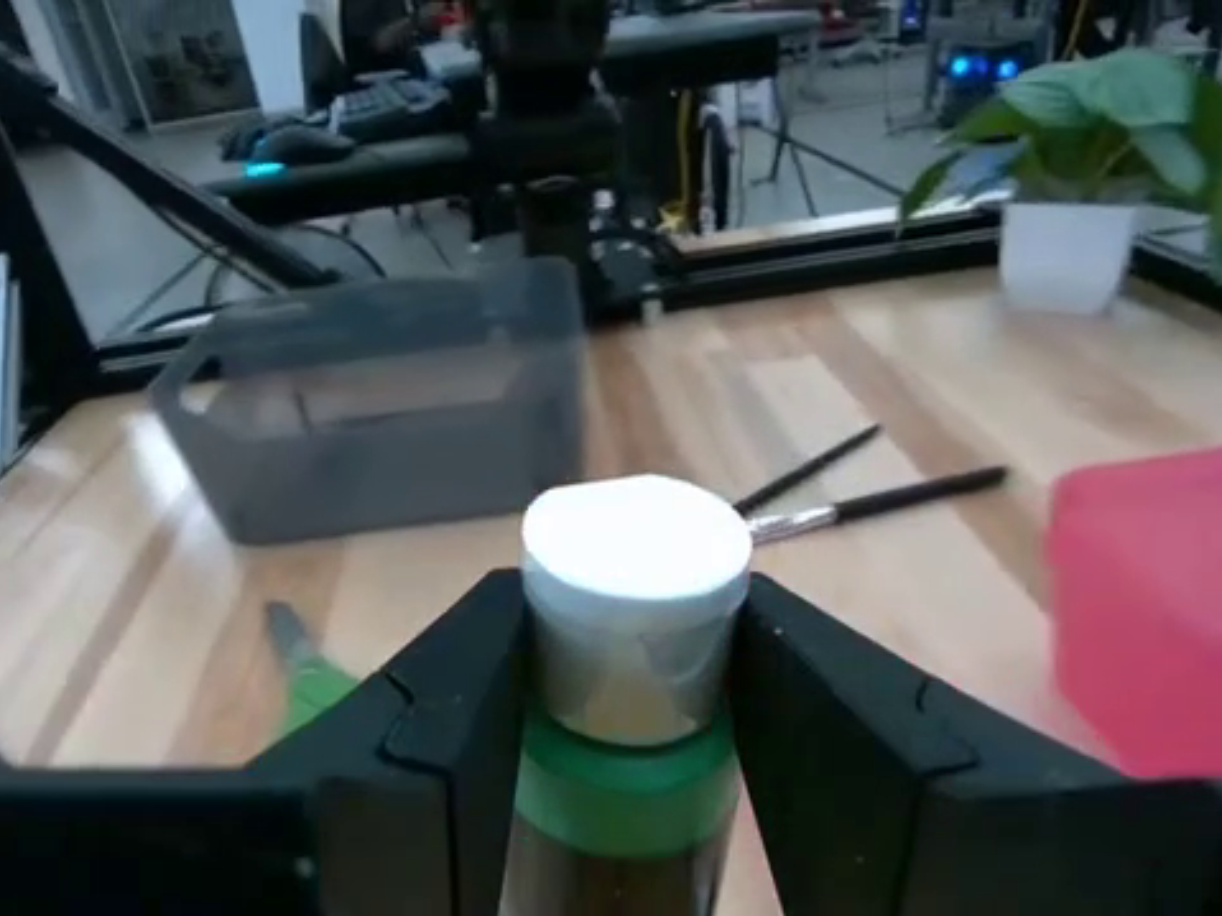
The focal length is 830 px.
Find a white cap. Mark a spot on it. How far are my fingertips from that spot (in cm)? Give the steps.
Where the fingertips would meet: pixel (628, 605), depth ≈ 10.9 cm
White cap: pixel (636, 539), depth ≈ 9.3 cm
Forward = object depth − fingertip depth = 9.3 − 10.9 = -1.6 cm
Right of the fingertips ≈ -0.1 cm
Down from the fingertips ≈ -1.0 cm
Straight-line distance = √(forward² + right² + down²) = √((-1.6)² + (-0.1)² + (-1.0)²) = 1.9 cm
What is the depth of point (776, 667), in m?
0.08
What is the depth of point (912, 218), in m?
0.63
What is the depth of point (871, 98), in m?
4.62
